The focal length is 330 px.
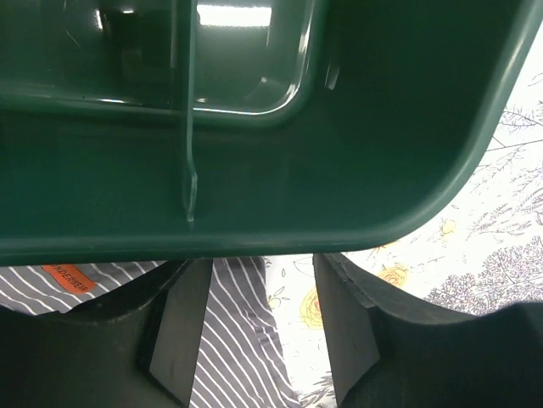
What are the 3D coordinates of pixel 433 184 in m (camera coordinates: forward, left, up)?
(0.077, -0.039, 0.005)

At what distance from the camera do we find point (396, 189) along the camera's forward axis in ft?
0.27

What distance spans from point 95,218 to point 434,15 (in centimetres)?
9.0

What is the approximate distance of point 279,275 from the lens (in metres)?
0.19

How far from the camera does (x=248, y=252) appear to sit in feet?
0.22

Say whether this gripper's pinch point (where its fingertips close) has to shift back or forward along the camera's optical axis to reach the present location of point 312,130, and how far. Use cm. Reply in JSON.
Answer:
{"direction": "back", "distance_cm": 2.4}

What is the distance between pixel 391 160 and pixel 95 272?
0.14m

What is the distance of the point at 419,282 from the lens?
0.22 metres

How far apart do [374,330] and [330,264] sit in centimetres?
4.4

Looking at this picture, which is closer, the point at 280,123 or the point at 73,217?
the point at 73,217

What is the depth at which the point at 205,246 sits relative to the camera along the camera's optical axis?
6.5 centimetres

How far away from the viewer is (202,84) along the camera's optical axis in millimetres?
128

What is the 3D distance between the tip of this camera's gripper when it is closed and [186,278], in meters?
0.05

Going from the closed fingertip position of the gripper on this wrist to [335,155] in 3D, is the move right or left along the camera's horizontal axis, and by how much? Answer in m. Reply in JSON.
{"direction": "right", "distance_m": 0.024}

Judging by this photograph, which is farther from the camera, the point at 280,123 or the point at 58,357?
the point at 280,123

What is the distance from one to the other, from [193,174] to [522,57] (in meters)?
0.07

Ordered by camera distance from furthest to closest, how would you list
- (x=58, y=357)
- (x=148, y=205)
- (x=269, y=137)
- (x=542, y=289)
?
1. (x=542, y=289)
2. (x=269, y=137)
3. (x=148, y=205)
4. (x=58, y=357)

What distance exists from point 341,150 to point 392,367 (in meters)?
0.07

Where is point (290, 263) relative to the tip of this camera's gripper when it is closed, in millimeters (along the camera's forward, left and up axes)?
(35, -16, -13)

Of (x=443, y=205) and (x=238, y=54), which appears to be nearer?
(x=443, y=205)

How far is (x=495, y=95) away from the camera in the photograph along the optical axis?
6.9 cm

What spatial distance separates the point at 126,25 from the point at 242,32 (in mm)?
40

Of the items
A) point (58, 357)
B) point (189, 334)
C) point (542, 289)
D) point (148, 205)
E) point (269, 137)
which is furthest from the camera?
point (542, 289)

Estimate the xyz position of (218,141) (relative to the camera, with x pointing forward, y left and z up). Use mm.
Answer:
(120, 17, 23)

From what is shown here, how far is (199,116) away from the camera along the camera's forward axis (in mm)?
132

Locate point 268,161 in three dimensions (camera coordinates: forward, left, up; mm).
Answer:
(105, -1, 14)

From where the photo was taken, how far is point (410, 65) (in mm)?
87
